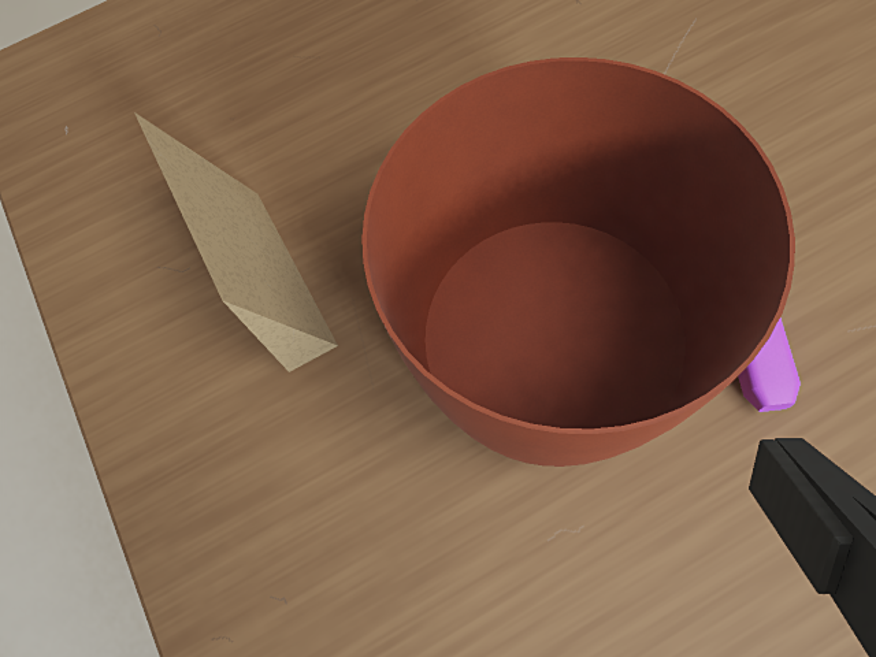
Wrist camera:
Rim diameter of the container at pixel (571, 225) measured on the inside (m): 0.103m
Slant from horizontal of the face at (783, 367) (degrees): 2°
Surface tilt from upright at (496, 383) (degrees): 90°
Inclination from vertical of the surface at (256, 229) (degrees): 17°
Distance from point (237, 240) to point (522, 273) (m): 0.100m
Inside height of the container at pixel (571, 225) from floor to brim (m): 0.076m
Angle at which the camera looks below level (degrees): 68°
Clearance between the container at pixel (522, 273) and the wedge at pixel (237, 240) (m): 0.032m
